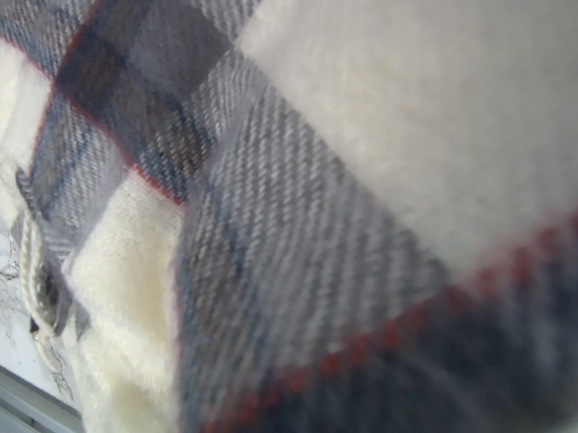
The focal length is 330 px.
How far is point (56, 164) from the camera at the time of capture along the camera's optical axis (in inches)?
3.99

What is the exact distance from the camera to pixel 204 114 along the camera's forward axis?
0.088 m

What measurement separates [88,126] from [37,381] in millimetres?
241

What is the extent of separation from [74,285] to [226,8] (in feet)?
0.290

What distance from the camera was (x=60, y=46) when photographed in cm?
10.7

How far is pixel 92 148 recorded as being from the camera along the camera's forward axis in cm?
9.7

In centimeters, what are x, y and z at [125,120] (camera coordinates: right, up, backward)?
(-5.0, 2.8, -9.4)

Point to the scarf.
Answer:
(367, 173)

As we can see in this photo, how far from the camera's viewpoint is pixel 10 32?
11.5cm

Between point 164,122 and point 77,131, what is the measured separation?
1.38 inches

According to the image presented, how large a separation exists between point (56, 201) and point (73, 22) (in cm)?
6.1

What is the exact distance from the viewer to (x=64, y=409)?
0.230m

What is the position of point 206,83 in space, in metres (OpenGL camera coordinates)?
(-0.024, 0.035, -0.089)

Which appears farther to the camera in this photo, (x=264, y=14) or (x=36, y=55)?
(x=36, y=55)

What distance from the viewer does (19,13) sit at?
0.114m

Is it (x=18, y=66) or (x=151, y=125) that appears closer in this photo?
(x=151, y=125)

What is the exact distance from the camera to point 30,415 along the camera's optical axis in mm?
240

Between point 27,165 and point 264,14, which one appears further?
point 27,165
